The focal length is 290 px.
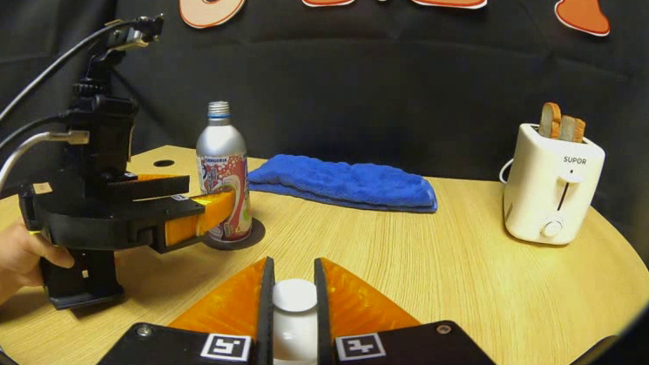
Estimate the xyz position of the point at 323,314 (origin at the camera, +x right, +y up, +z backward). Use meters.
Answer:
(0.001, -0.064, -0.107)

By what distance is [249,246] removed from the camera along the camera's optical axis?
37.7cm

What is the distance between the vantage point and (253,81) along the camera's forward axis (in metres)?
0.65

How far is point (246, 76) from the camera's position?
0.65m

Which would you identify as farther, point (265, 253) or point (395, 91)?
point (395, 91)

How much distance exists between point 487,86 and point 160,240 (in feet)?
1.96

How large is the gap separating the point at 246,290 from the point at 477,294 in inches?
11.22

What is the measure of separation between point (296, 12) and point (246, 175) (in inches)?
18.37

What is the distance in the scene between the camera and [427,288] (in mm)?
298

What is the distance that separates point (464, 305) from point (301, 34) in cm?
64.8

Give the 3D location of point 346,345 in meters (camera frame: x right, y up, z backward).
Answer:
(0.009, -0.064, -0.080)

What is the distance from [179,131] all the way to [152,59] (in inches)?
12.48

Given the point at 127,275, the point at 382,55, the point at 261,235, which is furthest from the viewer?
the point at 382,55

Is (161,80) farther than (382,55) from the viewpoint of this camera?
Yes

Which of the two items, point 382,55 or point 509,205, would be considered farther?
point 382,55

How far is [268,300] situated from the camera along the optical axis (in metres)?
0.12

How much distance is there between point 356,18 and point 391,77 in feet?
0.53

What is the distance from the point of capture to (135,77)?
81.2 centimetres

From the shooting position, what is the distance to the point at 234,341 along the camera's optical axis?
79mm

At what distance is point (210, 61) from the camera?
0.66m

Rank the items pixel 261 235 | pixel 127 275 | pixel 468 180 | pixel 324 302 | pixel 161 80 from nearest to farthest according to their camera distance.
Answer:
pixel 324 302 < pixel 127 275 < pixel 261 235 < pixel 468 180 < pixel 161 80

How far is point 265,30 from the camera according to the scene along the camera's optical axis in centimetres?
57.0

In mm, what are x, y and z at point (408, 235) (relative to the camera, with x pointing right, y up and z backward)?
(131, -96, -415)
